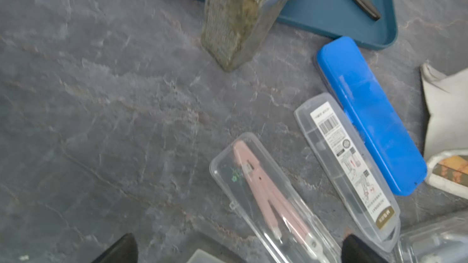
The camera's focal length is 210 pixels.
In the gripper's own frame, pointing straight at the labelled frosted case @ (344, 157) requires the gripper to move down.
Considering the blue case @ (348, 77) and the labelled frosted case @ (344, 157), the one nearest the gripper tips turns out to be the labelled frosted case.
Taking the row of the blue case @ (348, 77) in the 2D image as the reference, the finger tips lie below it.
